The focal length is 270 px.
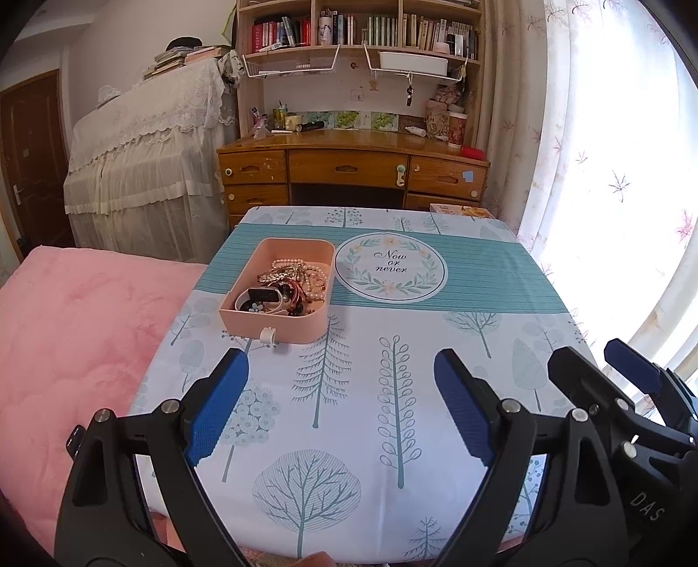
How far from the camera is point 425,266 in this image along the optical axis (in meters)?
0.471

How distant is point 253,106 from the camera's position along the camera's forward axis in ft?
4.133

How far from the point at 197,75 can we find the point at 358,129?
3.217ft

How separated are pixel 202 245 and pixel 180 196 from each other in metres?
0.286

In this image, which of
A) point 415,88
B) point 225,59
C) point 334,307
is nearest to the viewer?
point 334,307

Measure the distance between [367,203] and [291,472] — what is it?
109.6 centimetres

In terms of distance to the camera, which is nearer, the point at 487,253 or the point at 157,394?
the point at 157,394

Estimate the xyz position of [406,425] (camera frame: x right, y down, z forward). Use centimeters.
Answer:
(6.9, 16.3, 24.8)

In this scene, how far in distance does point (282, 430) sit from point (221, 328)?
0.581 feet

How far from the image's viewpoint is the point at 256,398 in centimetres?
27.2

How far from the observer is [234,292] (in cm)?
35.4

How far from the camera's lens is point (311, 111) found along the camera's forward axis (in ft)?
4.627

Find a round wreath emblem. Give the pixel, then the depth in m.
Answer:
(391, 267), 0.468 m

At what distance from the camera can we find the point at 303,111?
1409 millimetres

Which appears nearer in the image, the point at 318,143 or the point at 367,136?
the point at 318,143

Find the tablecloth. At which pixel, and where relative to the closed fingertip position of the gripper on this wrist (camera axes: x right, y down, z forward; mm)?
(436,436), offset (101, 139, 103)

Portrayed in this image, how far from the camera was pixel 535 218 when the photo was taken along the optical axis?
2.257 ft

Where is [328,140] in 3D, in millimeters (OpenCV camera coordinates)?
(-61, -597, 1102)

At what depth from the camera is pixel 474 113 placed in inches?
41.33
